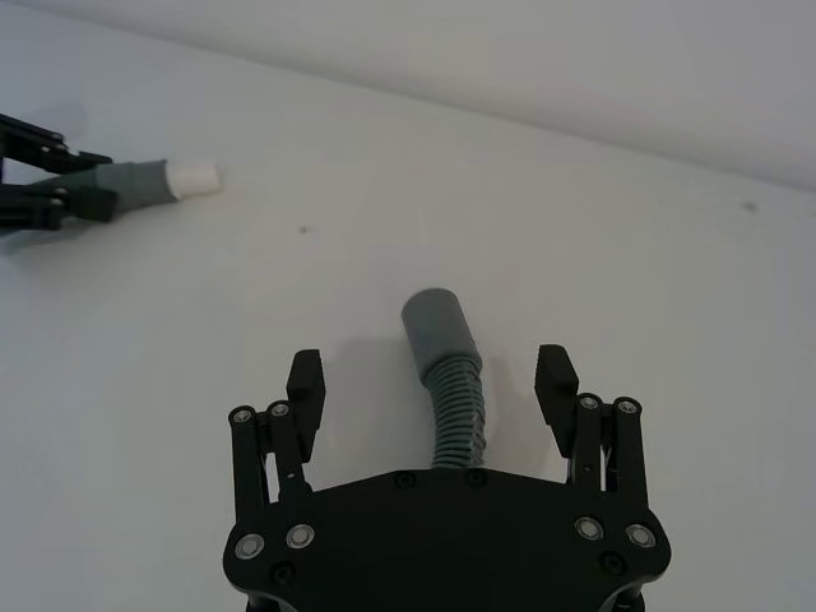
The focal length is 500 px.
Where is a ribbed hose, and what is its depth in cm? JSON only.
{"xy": [451, 381], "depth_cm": 17.8}
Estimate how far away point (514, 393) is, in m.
0.205
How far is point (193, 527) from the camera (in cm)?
17.4
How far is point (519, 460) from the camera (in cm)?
18.9
